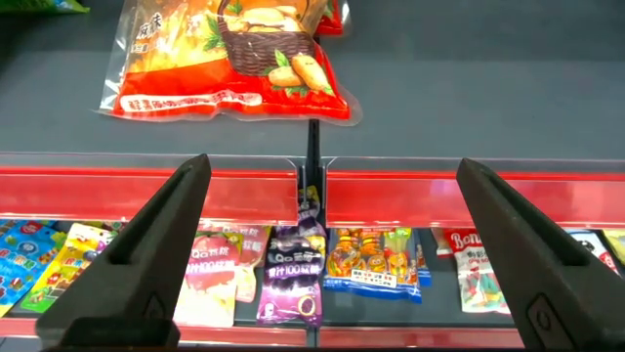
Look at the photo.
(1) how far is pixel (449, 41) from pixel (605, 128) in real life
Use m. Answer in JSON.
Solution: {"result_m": 0.133}
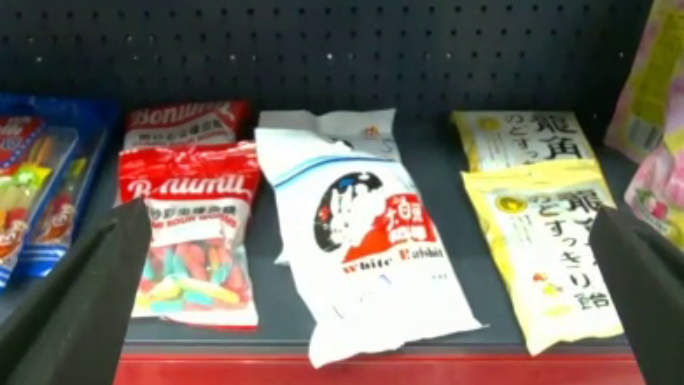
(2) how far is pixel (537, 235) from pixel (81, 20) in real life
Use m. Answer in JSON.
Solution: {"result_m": 0.423}
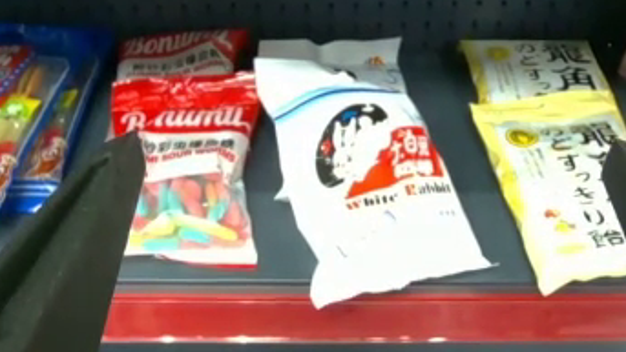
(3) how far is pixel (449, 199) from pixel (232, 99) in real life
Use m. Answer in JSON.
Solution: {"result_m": 0.185}
